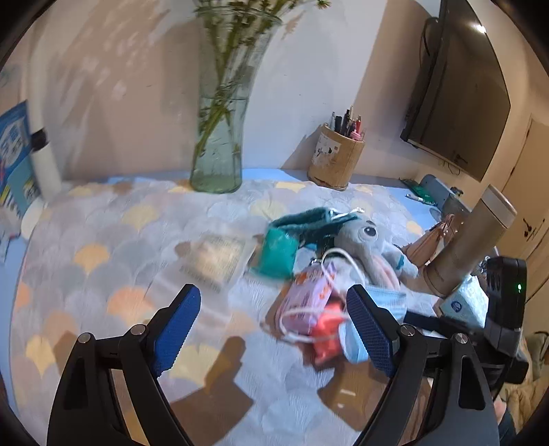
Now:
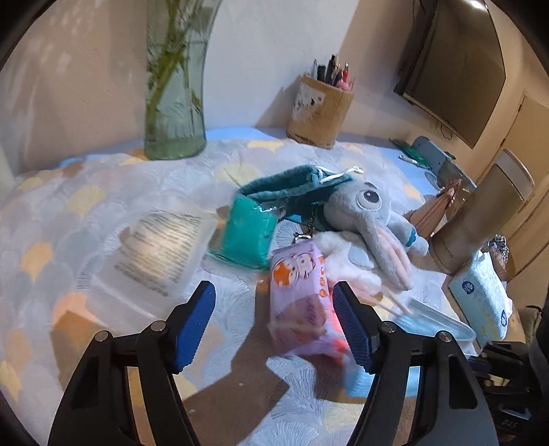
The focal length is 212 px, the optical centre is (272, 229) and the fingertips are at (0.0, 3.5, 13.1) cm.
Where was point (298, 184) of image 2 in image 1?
[315, 220]
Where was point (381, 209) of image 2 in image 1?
[377, 240]
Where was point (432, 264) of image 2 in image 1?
[425, 287]
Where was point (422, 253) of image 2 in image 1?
[412, 276]
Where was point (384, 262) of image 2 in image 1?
[377, 280]
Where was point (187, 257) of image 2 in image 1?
[235, 268]
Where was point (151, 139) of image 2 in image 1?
[196, 173]
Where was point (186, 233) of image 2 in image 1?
[235, 251]
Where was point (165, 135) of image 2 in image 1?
[209, 171]
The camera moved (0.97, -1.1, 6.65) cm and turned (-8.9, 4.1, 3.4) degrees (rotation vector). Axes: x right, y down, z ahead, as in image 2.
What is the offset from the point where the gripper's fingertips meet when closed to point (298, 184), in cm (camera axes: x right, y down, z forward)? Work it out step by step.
In image 1: (315, 220)
Lens distortion: small
Without the rotation = (315, 220) rotated by (8.9, -4.1, -3.4) degrees = (298, 185)
Disparity in y = 185 - 184 = 1 px, too small to triangulate
Depth by eye ≈ 15.5 cm
Right of the camera = (x - centre x) × depth / focal length = (298 - 272) × 15.5 / 212 = 1.9 cm
Down from the camera = (y - centre y) × depth / focal length = (184 - 229) × 15.5 / 212 = -3.3 cm
From the fingertips = (right, down, depth) - fingertips = (1.9, -3.3, 15.5) - (0.0, 3.5, 13.1) = (1.9, -6.8, 2.4) cm
Is that point where the fingertips would close? no
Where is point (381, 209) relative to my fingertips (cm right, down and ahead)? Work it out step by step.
In image 1: (377, 240)
Lens distortion: too large to triangulate
Depth by eye ≈ 17.5 cm
Right of the camera ≈ 10.0 cm
Down from the camera ≈ -1.8 cm
From the fingertips = (right, down, depth) - fingertips = (10.0, -1.8, 17.5) - (0.0, 3.5, 13.1) = (10.0, -5.3, 4.4) cm
Is that point where the fingertips would close? no
